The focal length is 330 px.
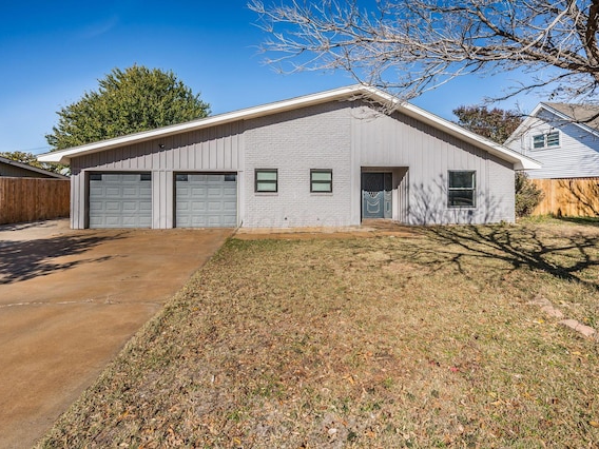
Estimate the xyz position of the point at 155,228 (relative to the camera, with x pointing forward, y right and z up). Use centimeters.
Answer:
(1294, -556, -14)

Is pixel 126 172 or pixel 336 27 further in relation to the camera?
pixel 126 172

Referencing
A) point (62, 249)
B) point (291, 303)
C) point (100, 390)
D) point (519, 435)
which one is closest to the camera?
point (519, 435)

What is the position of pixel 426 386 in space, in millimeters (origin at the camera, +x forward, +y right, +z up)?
(2574, 978, -1245)

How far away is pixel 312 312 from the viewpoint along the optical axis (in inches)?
160

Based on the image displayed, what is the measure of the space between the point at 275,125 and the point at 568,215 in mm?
15321

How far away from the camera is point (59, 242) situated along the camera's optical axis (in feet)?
31.5

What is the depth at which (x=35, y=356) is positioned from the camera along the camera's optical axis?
3047mm

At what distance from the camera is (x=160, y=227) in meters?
13.0

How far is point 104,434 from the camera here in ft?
6.75

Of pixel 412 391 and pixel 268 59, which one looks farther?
pixel 268 59

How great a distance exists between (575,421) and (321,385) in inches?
66.3

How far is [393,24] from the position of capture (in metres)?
3.95

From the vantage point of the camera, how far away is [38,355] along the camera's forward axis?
10.1 ft

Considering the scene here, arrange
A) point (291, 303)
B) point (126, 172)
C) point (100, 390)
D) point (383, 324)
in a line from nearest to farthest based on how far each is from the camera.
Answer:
point (100, 390) → point (383, 324) → point (291, 303) → point (126, 172)

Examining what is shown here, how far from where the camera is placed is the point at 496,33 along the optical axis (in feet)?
12.5

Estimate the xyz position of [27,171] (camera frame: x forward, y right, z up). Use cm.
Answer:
(1925, -1561, 306)

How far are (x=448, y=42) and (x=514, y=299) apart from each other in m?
3.38

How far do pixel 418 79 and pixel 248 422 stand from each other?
153 inches

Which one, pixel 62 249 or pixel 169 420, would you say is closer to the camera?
pixel 169 420

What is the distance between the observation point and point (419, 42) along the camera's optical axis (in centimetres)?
373

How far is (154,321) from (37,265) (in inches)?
185

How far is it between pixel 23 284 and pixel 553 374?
7.05 metres
